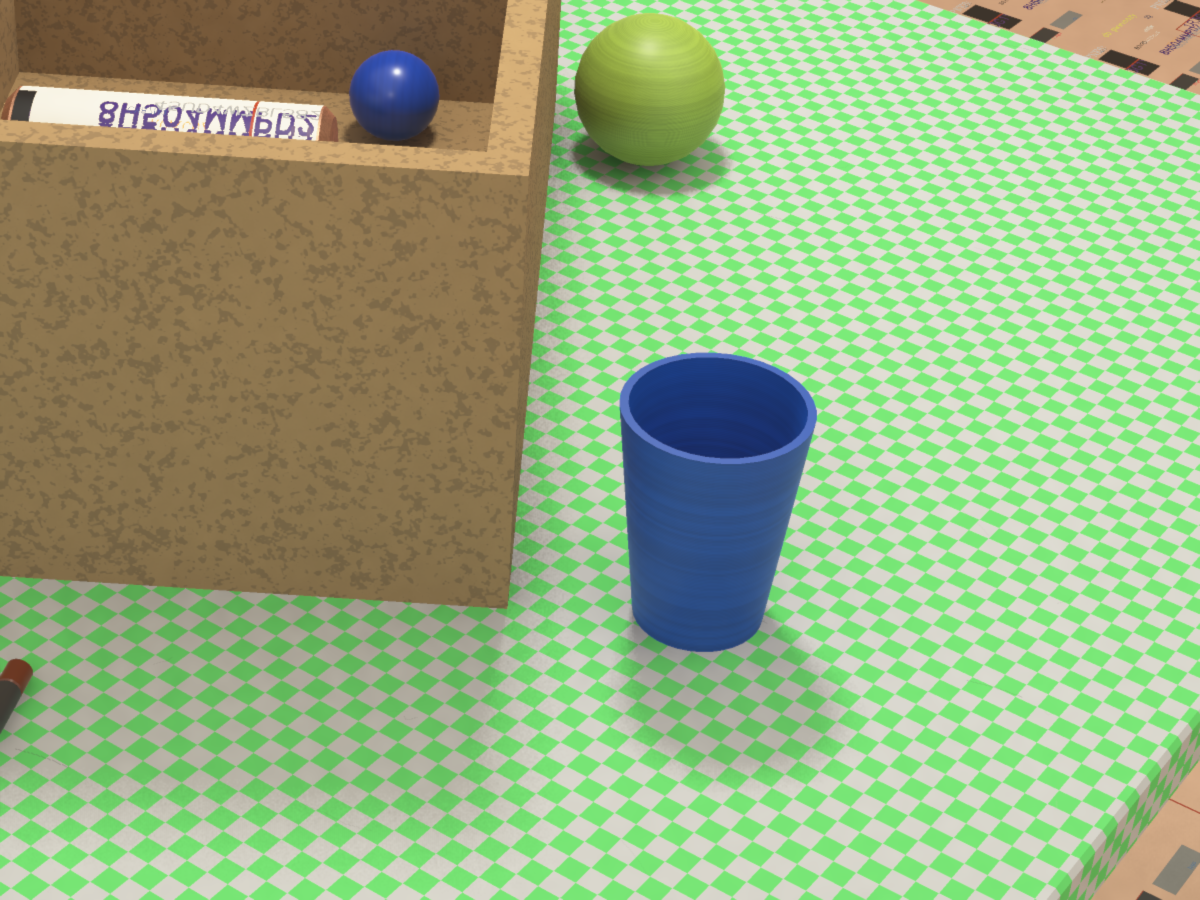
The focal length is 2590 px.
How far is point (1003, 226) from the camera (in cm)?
113.3
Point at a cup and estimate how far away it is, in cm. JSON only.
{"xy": [709, 504], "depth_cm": 83.6}
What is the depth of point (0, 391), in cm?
84.8
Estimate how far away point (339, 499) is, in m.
0.869
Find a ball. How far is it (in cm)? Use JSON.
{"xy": [394, 95], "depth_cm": 113.1}
